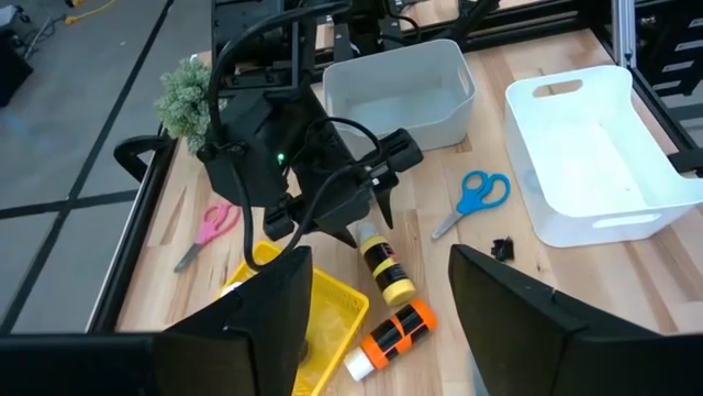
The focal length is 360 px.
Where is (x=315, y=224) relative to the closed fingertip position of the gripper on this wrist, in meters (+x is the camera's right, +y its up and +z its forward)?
(-0.043, -0.001, 0.202)

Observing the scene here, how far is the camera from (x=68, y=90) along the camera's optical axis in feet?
8.887

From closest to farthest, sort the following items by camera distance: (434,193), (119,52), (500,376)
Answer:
1. (500,376)
2. (434,193)
3. (119,52)

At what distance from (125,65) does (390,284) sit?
10.419 ft

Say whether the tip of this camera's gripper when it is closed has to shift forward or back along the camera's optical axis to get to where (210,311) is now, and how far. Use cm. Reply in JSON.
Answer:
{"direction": "back", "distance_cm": 4.5}

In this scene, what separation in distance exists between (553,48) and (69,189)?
2475mm

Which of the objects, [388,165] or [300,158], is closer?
[300,158]

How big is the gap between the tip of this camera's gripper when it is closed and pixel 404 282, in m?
0.267

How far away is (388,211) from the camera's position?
40.0cm

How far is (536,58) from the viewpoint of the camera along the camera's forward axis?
1.836 feet

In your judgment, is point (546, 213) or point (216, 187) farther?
point (546, 213)

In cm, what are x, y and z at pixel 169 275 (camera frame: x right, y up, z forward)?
(-25.1, -10.1, 48.3)

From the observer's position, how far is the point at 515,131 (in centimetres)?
40.9

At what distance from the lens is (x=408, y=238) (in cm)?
43.7

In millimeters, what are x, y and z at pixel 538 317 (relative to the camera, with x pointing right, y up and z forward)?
(34, -21, 64)

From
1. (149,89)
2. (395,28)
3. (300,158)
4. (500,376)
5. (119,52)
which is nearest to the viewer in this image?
(500,376)

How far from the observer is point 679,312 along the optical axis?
0.332 meters

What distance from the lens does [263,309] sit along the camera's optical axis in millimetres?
66

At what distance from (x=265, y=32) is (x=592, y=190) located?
0.397m

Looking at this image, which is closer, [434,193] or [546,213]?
[546,213]

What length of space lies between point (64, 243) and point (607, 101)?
7.535 ft

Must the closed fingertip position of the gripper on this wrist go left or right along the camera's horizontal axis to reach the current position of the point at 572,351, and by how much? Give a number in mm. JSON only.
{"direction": "right", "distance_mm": 25}

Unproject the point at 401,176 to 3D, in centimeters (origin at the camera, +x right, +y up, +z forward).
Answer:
(6.6, 3.4, 49.0)

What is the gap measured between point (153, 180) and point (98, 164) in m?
1.968

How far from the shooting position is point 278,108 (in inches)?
10.58

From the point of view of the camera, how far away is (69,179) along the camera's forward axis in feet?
6.894

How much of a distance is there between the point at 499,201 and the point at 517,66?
0.264 metres
